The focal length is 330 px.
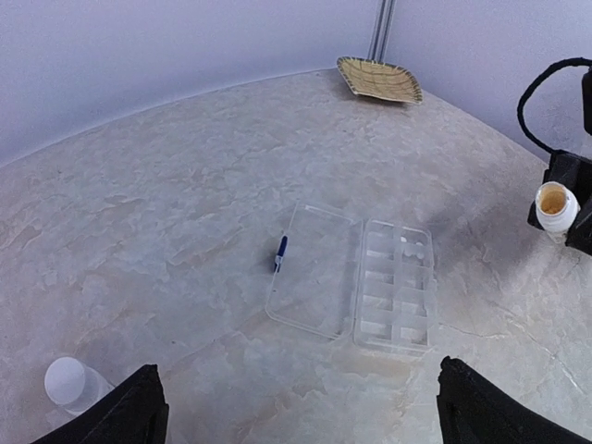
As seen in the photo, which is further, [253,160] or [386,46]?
[386,46]

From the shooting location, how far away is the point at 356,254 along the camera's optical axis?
0.30 meters

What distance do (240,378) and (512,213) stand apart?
38.5 centimetres

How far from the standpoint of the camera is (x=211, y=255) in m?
0.28

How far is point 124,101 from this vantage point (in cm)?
47.2

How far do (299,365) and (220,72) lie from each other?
0.54m

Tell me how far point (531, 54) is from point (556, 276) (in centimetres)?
49.6

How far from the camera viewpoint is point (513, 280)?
0.945 ft

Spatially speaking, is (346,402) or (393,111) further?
(393,111)

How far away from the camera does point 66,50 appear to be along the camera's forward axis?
351 mm

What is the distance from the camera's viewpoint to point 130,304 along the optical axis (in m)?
0.23

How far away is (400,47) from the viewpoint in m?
0.74

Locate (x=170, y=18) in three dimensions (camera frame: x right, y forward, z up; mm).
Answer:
(-205, 433, 331)

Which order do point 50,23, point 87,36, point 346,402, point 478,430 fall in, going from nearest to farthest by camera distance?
1. point 478,430
2. point 346,402
3. point 50,23
4. point 87,36

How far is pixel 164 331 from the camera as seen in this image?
222mm

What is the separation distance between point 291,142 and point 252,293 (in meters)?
0.24

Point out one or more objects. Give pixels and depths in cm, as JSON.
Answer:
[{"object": "open container", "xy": [393, 305], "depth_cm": 25.9}]

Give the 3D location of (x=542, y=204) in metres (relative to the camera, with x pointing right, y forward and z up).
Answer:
(0.147, 0.158, 0.011)
